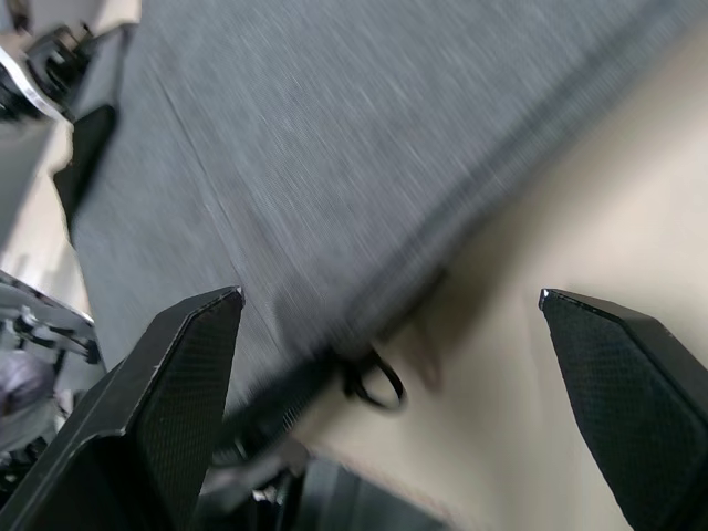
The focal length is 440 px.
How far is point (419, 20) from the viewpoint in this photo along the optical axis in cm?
9.8

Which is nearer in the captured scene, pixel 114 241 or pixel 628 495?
pixel 628 495

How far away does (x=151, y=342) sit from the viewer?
7.0 cm

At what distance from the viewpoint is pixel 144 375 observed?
0.063 meters

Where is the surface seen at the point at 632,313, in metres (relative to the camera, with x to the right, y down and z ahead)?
(0.051, 0.009, 0.078)

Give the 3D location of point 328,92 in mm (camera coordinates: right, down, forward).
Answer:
(-7, -45, 114)

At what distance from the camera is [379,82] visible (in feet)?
0.339

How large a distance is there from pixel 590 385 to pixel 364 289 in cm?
4.9

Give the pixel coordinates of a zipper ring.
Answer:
[376, 382]

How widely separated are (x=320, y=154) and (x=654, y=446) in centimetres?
9.2

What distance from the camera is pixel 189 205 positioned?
0.158 m

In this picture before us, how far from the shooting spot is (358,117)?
0.347ft

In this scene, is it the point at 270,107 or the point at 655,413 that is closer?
the point at 655,413

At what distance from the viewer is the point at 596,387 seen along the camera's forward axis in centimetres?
8.0

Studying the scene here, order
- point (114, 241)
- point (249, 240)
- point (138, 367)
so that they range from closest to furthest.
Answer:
point (138, 367) < point (249, 240) < point (114, 241)

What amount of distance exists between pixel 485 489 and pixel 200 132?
14.7 centimetres

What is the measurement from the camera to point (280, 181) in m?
0.122

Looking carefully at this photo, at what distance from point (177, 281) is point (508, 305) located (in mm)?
112
